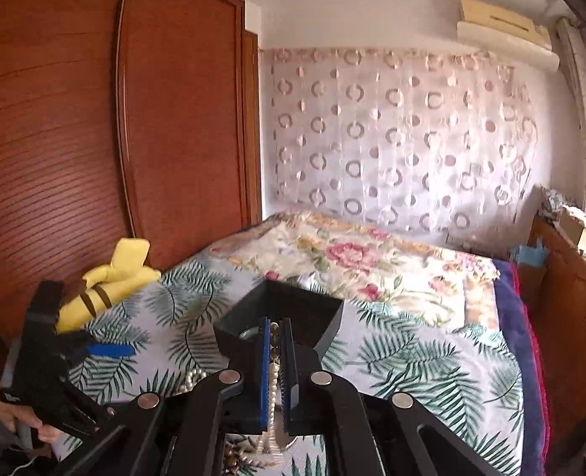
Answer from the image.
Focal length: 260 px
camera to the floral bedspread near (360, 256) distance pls 1209mm.
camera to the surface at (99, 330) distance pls 334mm.
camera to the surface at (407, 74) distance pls 1567mm.
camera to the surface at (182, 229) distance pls 1126mm.
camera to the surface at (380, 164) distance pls 1953mm.
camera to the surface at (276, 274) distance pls 1024mm.
